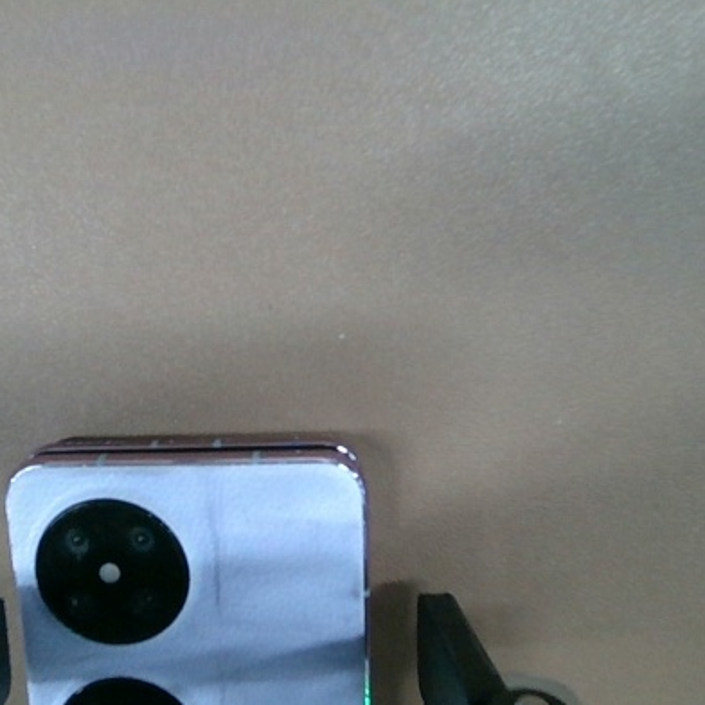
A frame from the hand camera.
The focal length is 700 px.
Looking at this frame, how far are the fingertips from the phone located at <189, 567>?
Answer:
Estimated at 1.3 in.
